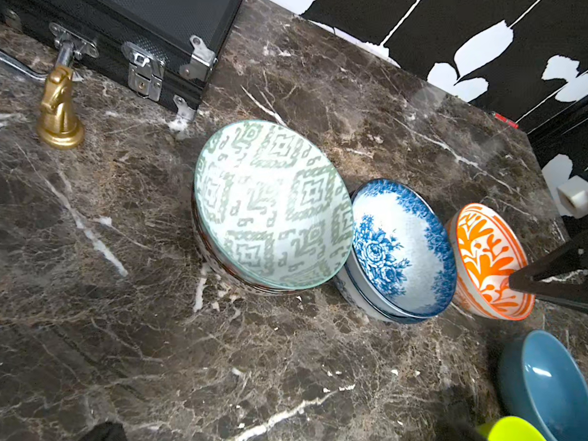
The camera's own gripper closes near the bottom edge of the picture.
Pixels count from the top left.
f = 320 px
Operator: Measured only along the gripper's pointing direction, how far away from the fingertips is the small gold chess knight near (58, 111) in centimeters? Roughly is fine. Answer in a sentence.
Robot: The small gold chess knight near (58, 111) lies ahead of the gripper tips, along the gripper axis, by 17 cm.
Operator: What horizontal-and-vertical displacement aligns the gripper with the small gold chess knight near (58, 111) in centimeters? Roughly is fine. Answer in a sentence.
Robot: Lining up the fingers on the small gold chess knight near (58, 111) means moving them 15 cm to the left and 7 cm up.
